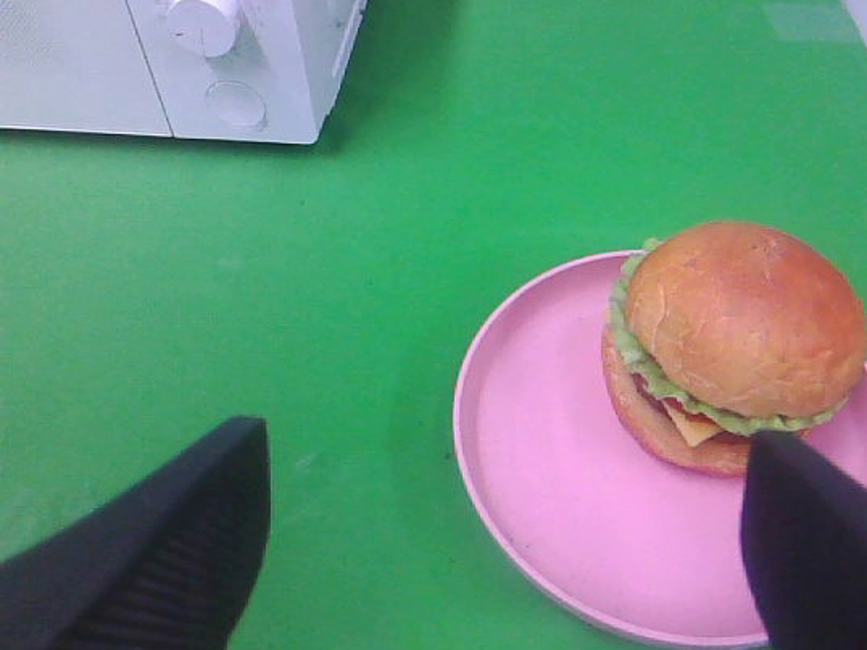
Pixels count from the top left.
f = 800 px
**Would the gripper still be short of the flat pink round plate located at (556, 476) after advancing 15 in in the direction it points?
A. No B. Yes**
A. No

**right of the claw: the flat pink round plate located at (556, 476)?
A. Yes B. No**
A. Yes

